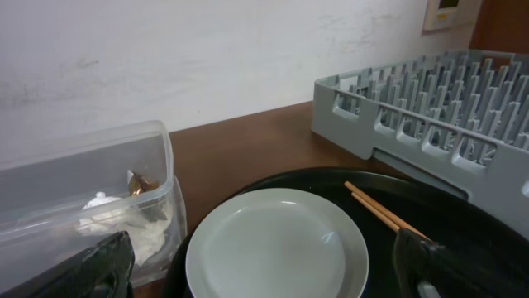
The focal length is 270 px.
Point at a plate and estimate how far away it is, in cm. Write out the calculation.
Pixel: (278, 247)
Edge pixels: (189, 243), (364, 243)
Apparent span = 364 − 189 = 175 px
Real span ≈ 18.7 cm
Distance from the camera = focal length × real span / apparent span = 270 × 18.7 / 175 = 28.9 cm
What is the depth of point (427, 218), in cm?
32.7
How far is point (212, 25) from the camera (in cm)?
55.2
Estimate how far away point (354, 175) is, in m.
0.395
